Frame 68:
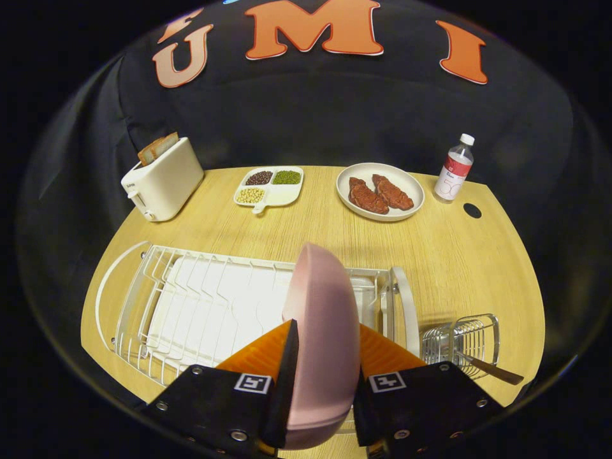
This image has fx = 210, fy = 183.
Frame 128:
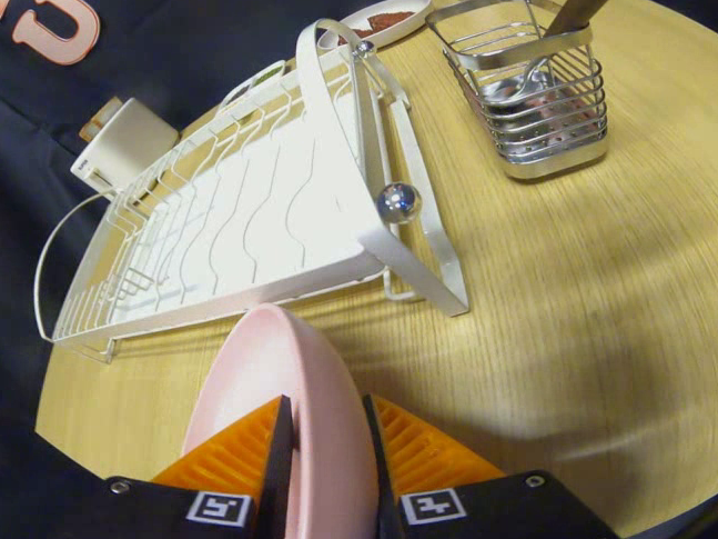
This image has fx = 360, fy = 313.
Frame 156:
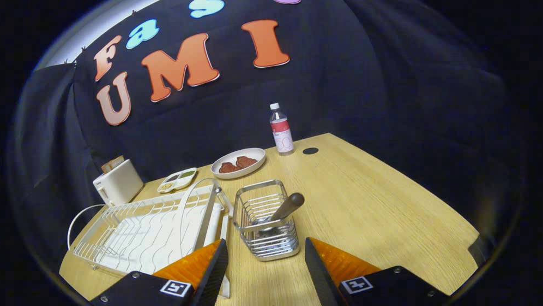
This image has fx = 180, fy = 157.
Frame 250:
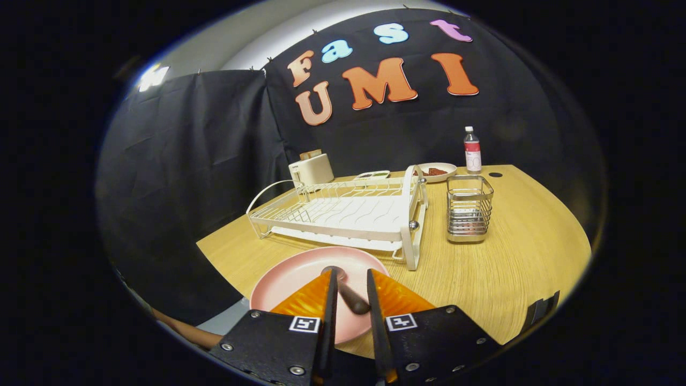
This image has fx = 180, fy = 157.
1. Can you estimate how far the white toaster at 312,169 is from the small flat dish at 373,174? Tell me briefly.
Around 28.8 cm, point to point.
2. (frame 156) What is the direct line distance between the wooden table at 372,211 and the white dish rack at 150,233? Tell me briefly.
I get 49.6 cm.
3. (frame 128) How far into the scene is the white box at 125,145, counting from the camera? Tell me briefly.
About 54.8 cm from the camera.
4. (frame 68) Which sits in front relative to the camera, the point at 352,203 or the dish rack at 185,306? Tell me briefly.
The dish rack at 185,306 is nearer the lens.
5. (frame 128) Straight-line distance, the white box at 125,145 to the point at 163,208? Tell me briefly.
I'd say 21.8 cm.
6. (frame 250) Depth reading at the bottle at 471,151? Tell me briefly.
It's roughly 50.1 cm from the lens.
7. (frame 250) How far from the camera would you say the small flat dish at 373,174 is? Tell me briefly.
Roughly 82.2 cm from the viewpoint.
